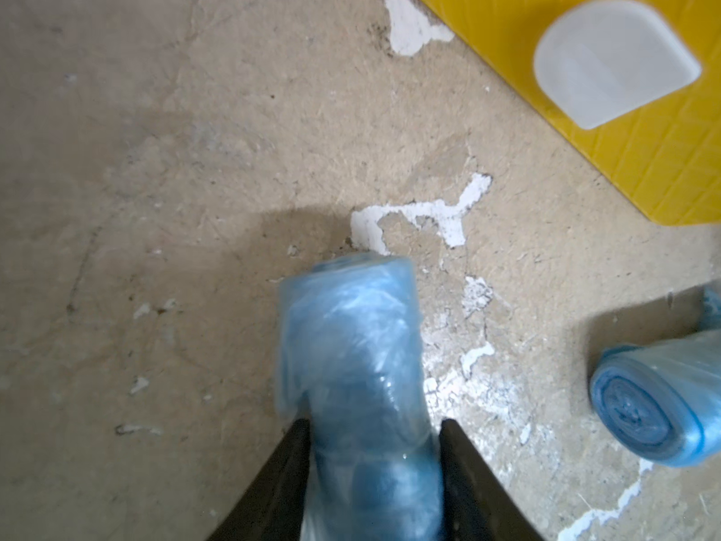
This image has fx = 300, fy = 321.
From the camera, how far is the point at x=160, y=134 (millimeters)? approx. 93 millimeters
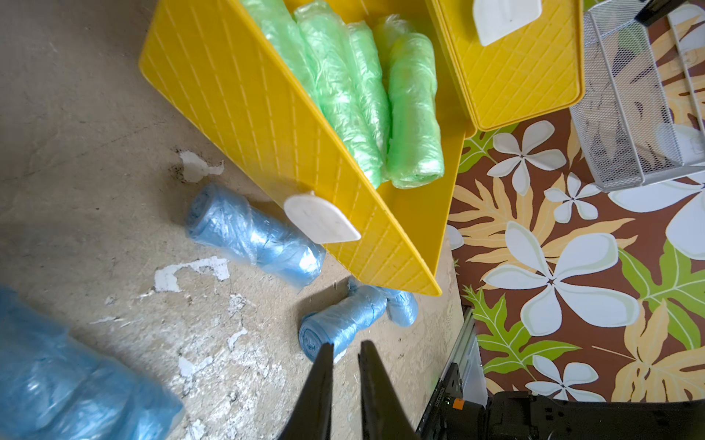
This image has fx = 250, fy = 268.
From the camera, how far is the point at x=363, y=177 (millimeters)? approx. 104 millimeters
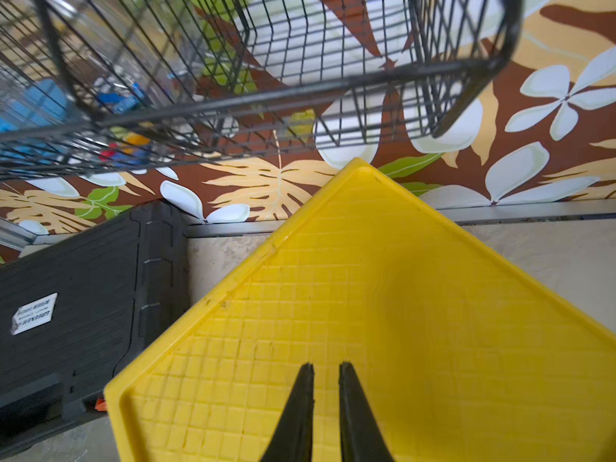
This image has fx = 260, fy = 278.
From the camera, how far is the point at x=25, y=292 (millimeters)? approx. 427 millimeters
